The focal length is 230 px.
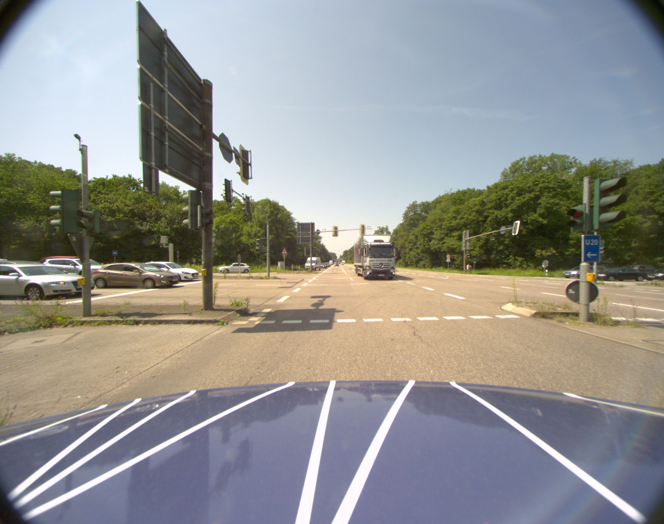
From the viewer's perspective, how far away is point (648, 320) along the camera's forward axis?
6533 mm

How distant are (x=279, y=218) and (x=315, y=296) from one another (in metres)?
36.9

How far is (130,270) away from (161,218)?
95.8 feet

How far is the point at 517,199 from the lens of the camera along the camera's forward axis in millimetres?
36673

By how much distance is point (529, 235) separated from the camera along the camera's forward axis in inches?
1518

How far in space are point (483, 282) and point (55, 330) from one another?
22384 mm

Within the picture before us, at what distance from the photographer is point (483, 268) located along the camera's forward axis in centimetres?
4488

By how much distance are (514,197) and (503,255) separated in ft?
31.0

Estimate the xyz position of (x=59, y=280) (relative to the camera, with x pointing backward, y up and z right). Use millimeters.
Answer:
(-9946, -654, -11670)

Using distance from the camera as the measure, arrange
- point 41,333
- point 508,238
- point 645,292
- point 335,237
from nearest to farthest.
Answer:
point 41,333
point 645,292
point 335,237
point 508,238

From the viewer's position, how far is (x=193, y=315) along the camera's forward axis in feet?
22.0

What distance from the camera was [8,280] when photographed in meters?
9.42

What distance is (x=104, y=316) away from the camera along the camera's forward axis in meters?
6.40

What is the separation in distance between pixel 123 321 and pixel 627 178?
82793mm

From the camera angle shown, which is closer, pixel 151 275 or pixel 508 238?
pixel 151 275

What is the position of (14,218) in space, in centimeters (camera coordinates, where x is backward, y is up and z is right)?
(-3124, 621, -4272)

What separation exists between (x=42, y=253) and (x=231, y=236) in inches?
968

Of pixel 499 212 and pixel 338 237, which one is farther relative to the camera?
pixel 499 212

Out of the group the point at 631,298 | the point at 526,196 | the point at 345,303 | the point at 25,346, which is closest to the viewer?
the point at 25,346

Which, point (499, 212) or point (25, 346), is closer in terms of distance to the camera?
point (25, 346)

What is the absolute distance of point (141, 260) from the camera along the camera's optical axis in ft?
115

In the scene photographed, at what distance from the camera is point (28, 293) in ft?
30.9

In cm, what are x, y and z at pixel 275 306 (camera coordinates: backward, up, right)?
(-881, -160, -219)
